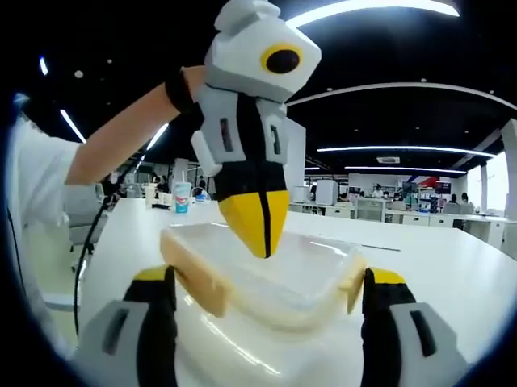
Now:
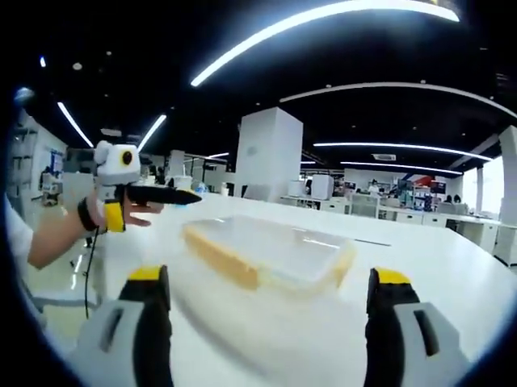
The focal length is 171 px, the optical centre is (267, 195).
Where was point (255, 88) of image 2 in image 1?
hidden
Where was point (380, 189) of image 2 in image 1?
[385, 193]
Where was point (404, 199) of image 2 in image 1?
[409, 202]
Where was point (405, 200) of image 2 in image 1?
[411, 202]
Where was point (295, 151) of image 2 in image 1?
[298, 157]
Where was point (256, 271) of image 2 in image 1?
[223, 289]
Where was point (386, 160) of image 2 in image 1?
[390, 163]
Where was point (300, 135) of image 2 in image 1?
[304, 140]
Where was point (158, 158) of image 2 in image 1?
[162, 166]
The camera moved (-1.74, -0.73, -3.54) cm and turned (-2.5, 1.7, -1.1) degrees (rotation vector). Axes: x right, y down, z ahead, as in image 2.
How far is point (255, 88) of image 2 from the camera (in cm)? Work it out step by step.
Same point in image 1: hidden, so can't triangulate
Depth: about 279.1 cm
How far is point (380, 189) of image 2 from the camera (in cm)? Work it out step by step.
Same point in image 1: (385, 193)
Lens distortion: too large to triangulate
Depth: about 464.2 cm
